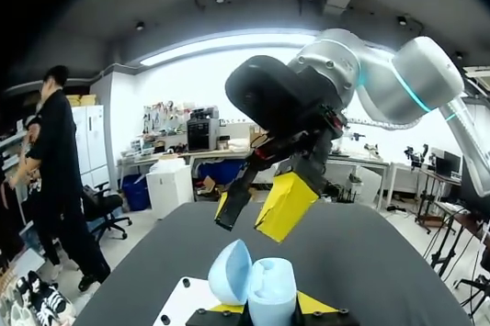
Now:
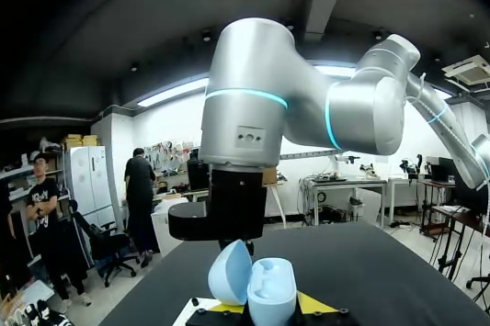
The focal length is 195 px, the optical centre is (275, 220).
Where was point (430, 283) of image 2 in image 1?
[428, 287]
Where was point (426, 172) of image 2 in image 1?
[429, 163]
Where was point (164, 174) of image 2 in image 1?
[162, 133]
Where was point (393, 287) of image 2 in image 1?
[391, 286]
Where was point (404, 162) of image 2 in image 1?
[410, 148]
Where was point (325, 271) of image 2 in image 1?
[325, 258]
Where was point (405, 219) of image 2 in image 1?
[402, 205]
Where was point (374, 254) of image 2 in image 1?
[375, 246]
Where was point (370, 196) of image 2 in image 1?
[369, 176]
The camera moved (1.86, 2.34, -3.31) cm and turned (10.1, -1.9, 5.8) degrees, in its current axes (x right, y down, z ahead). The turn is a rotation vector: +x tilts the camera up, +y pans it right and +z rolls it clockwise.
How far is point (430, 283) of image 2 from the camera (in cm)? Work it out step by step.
Match in image 1: (428, 287)
Lens distortion: too large to triangulate
Depth ≈ 27.6 cm
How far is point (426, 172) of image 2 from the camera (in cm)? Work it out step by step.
Match in image 1: (429, 163)
Lens distortion: too large to triangulate
Depth ≈ 246.0 cm
